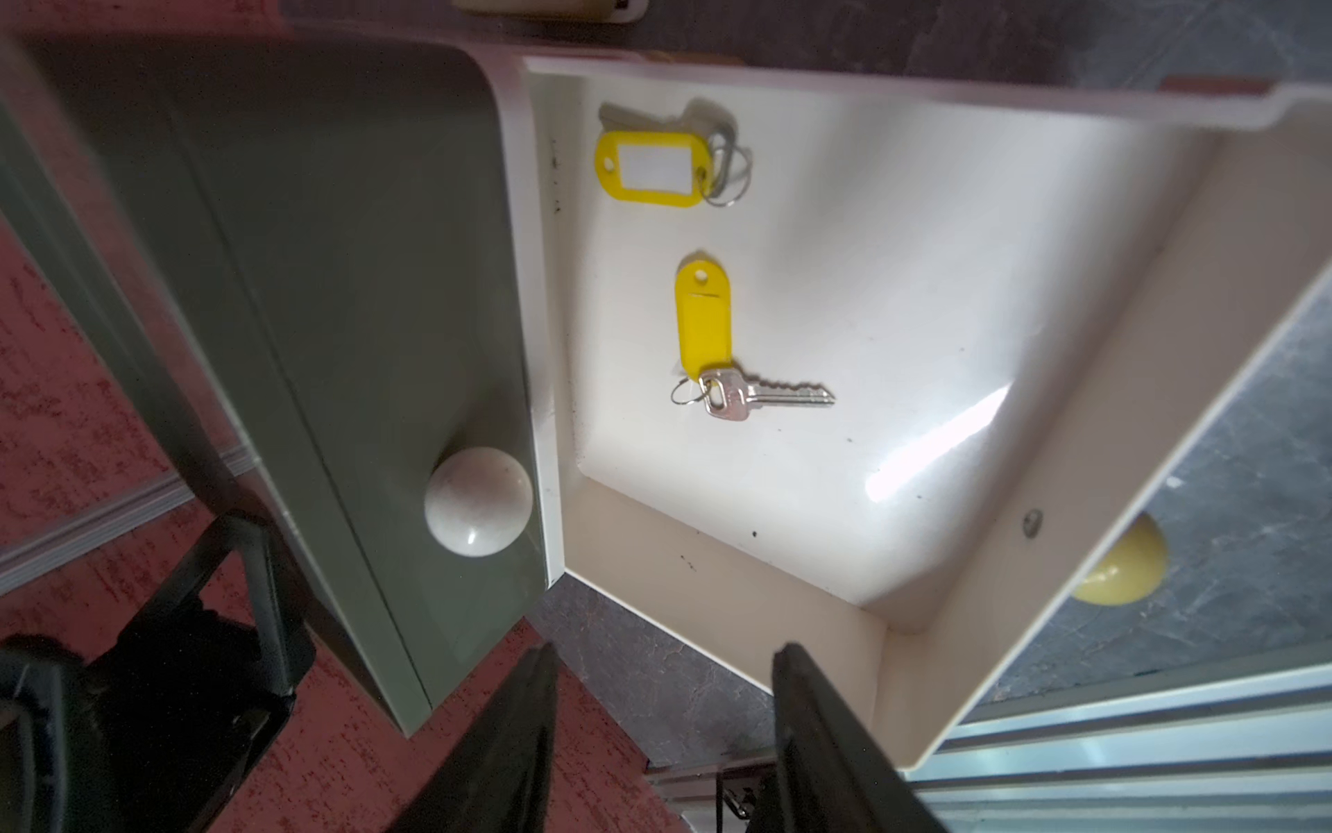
How far is the yellow knob at (1126, 577) from the yellow-tagged key at (700, 282)? Use cm. About 15cm
How long is the yellow-tagged key at (700, 282) at its longest point? Use cm. About 4cm
Determine the physical width of the white knob at (479, 490). Use cm. About 3cm
Along the viewing direction, how far away is the white knob at (479, 490)? Use cm. About 13cm
How wide is the yellow-tagged key at (700, 282) from the gripper's point of view? Use cm. About 2cm
How far away does the yellow-tagged key at (700, 282) sit from the point where this was shot? Use cm. About 18cm
